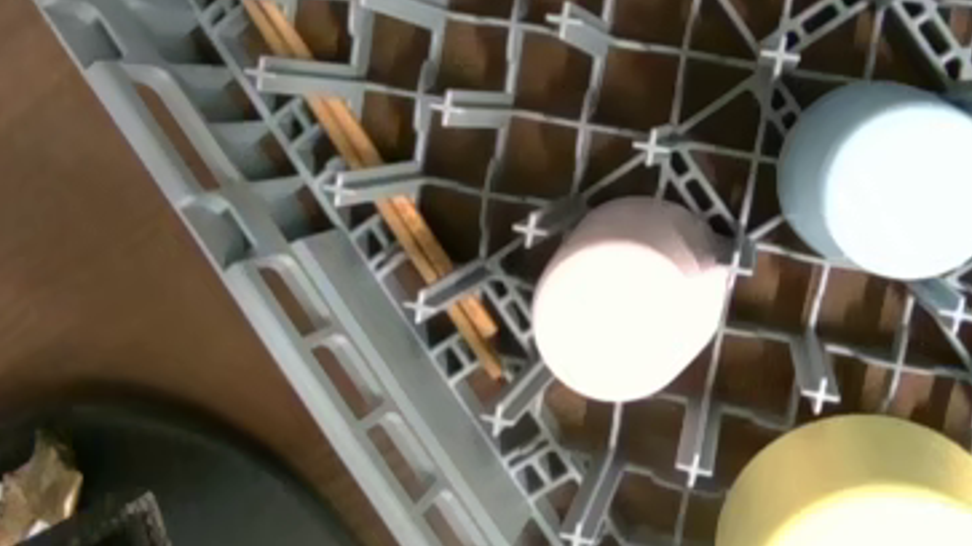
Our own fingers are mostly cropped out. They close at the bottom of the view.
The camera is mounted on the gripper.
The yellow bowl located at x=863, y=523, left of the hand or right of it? Right.
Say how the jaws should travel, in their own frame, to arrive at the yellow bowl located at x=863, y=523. The gripper should go 10.0 cm right, 15.2 cm down and 16.3 cm forward.
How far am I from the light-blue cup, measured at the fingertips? My estimate: 21.3 cm.
